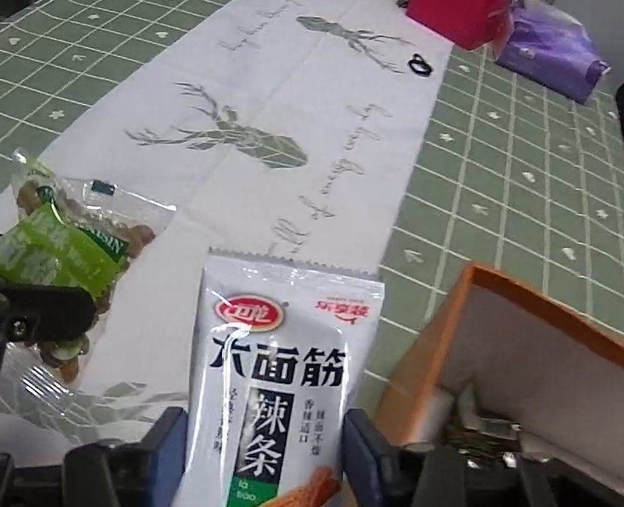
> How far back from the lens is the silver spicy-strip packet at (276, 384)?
~144 mm
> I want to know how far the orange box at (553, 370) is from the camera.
~301 mm
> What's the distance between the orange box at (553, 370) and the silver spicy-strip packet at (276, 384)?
~223 mm
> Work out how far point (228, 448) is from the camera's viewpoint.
~134 mm
